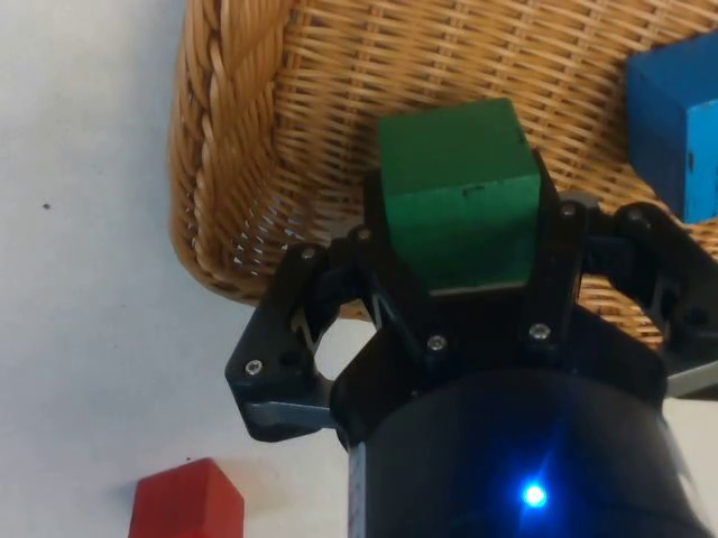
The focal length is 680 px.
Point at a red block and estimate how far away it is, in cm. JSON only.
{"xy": [189, 504], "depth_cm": 39.4}
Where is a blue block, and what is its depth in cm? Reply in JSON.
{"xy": [679, 112], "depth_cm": 23.6}
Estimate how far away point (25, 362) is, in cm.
35.8
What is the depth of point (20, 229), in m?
0.309
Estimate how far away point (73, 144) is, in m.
0.286
